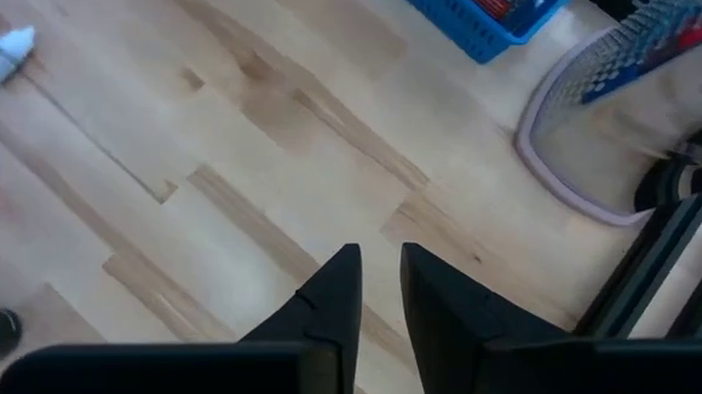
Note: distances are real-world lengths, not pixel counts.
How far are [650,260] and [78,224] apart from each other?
1.307ft

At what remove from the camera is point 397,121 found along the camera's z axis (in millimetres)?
299

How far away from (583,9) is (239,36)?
285mm

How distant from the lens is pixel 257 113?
29.5cm

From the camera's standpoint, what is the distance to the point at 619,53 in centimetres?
24.6

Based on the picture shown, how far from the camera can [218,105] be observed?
0.294 meters

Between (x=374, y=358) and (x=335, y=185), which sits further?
(x=335, y=185)

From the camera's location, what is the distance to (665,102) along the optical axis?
0.672ft

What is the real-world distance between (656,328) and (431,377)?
27.5 cm

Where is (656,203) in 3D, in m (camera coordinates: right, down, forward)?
(0.200, 0.004, 0.255)

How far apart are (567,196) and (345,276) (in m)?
0.260

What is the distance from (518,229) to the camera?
0.287 meters

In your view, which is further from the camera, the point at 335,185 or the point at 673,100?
the point at 335,185

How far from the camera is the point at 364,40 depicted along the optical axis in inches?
12.25

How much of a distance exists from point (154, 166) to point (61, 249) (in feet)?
0.273

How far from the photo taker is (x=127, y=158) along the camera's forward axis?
283 millimetres

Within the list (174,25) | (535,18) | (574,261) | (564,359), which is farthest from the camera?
(174,25)

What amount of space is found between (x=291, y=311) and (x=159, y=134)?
0.263m

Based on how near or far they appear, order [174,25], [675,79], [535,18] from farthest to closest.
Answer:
[174,25], [535,18], [675,79]

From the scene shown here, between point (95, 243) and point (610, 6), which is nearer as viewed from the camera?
point (95, 243)

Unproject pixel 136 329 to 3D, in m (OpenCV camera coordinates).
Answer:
(-0.143, 0.088, 0.261)

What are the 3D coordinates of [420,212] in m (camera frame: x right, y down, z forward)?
(0.050, 0.011, 0.286)

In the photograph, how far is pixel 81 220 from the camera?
0.273 m
